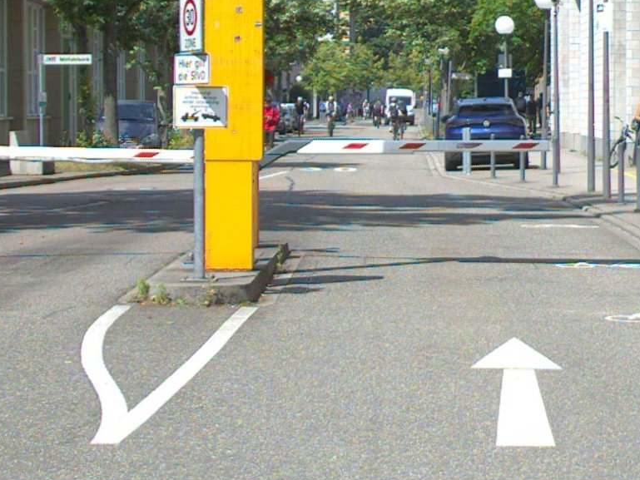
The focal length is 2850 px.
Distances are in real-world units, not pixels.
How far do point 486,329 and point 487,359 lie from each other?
2088 mm

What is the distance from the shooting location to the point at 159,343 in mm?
16846

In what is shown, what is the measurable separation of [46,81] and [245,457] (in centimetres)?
6203

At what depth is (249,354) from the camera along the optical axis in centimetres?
1636

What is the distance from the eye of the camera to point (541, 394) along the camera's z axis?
46.9 ft

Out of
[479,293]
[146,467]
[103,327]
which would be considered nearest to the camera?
[146,467]

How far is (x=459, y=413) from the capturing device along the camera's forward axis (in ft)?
44.0

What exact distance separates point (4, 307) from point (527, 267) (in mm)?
6344

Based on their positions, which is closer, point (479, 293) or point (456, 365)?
point (456, 365)

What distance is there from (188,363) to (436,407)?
2.41m

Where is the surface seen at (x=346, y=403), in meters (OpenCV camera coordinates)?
(0.13, 0.79, 14.00)

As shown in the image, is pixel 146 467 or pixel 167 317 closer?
pixel 146 467

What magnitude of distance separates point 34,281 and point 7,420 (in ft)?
30.9

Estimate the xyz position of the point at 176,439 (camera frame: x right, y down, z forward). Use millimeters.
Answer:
(-619, 854, 12386)

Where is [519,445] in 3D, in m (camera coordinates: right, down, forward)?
(0.86, 0.88, 12.23)

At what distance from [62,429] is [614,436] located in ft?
8.06

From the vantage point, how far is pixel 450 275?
2333cm

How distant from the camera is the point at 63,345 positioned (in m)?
16.8

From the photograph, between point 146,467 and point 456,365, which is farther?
point 456,365

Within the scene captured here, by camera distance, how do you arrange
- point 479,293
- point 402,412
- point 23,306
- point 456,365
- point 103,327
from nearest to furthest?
point 402,412, point 456,365, point 103,327, point 23,306, point 479,293

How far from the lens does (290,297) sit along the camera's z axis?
20.5 m

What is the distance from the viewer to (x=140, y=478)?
11.2 metres

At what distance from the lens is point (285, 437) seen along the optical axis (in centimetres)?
1250
